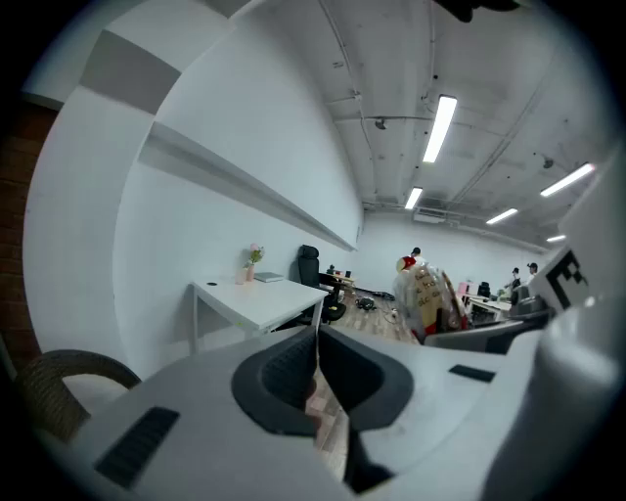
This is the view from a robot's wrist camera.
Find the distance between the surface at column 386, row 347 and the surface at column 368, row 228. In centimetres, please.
Roughly 563.8 centimetres in a straight line.
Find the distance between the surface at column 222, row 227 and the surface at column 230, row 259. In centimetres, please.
Roughly 24.6 centimetres in a straight line.
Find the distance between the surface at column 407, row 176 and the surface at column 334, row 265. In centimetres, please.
Roughly 289.3 centimetres in a straight line.
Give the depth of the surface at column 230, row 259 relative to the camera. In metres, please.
The surface at column 230, row 259 sits about 1.008 metres away.
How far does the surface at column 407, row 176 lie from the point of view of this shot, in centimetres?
311.1 centimetres.
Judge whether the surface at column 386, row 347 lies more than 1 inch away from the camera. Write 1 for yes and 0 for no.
1
